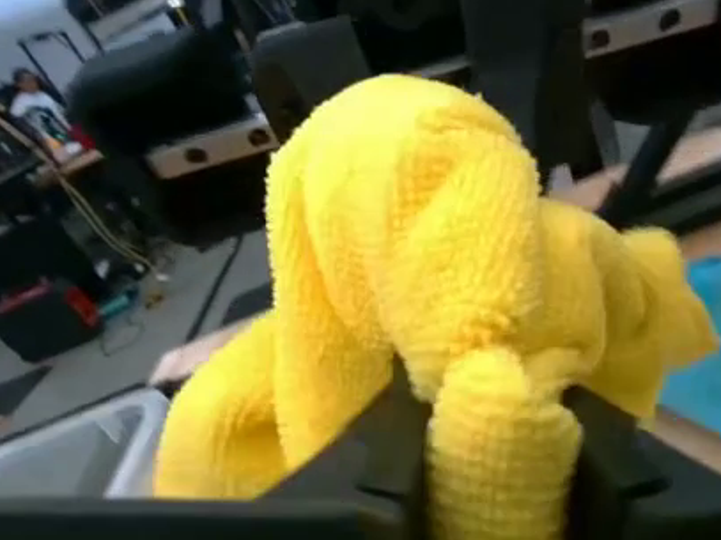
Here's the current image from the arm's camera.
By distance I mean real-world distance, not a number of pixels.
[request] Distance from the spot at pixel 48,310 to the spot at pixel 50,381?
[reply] The vector from the spot at pixel 50,381 to the spot at pixel 48,310 has a length of 467 millimetres.
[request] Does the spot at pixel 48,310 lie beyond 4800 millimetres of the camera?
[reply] No.
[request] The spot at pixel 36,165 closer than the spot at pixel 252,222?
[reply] No.
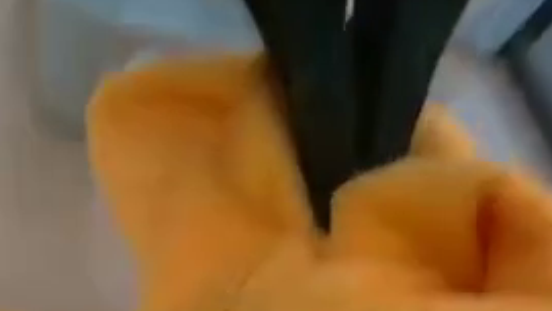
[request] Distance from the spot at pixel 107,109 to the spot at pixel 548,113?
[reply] The vector from the spot at pixel 548,113 to the spot at pixel 107,109 has a length of 472 millimetres.
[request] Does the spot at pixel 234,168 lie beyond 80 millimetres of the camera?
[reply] Yes.
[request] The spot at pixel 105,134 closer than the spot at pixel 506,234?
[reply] No.
